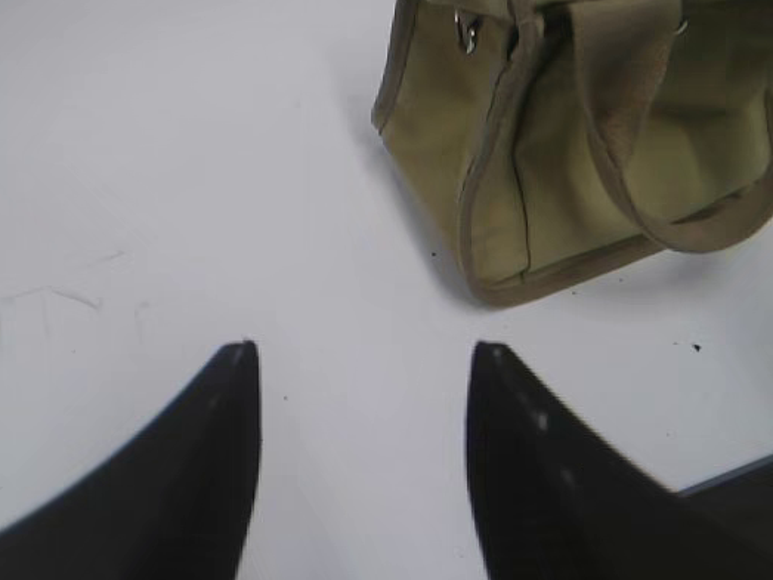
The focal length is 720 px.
- What's the lateral misalignment of the bag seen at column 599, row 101 relative to the jaws?
A) 4.1 inches to the left B) 4.1 inches to the right
- B)
- Is the bag higher or lower than the gripper's aim point in the wrist camera, and by what distance?
- 0.2 inches up
- How far is it, along the gripper's heading, from the fingertips to the bag?
A) 12.2 inches B) 3.6 inches C) 5.4 inches D) 8.1 inches
- D)
